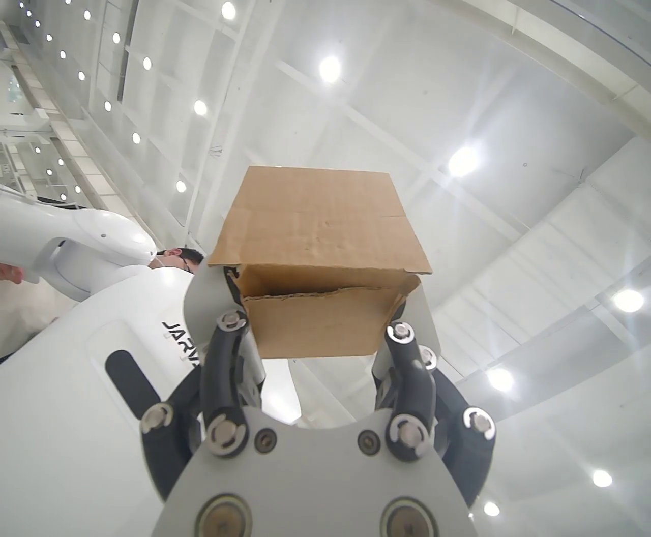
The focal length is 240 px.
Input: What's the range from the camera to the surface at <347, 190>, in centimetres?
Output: Roughly 12.8 cm.
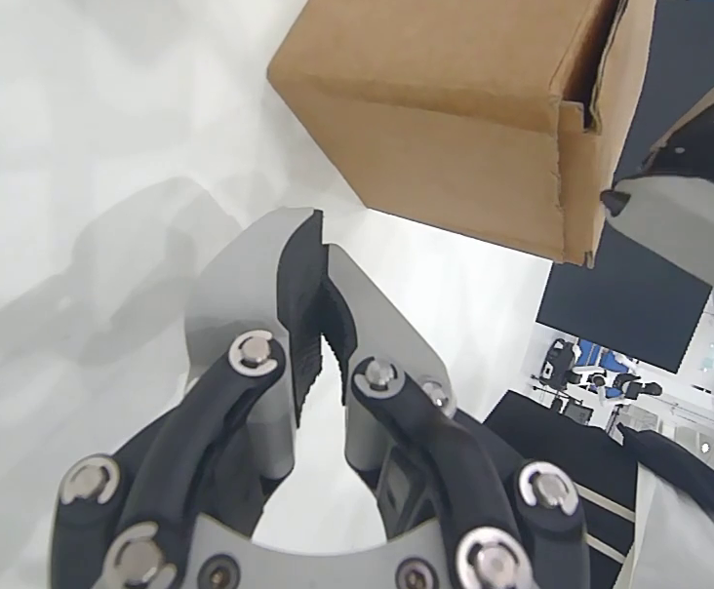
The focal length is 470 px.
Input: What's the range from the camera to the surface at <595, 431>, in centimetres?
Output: Roughly 78.6 cm.
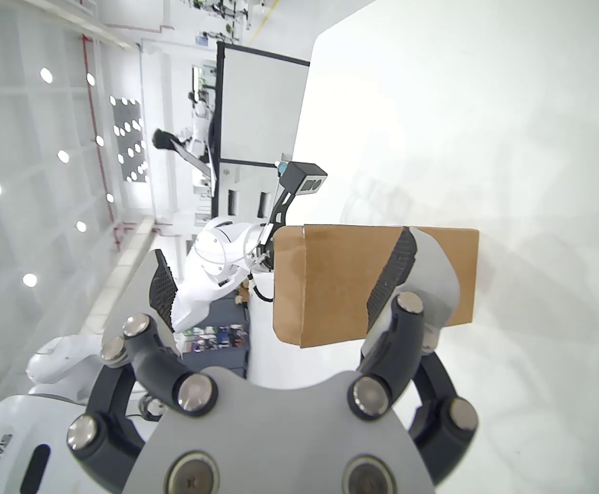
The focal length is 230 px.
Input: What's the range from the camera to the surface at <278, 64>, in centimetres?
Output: Roughly 70.8 cm.
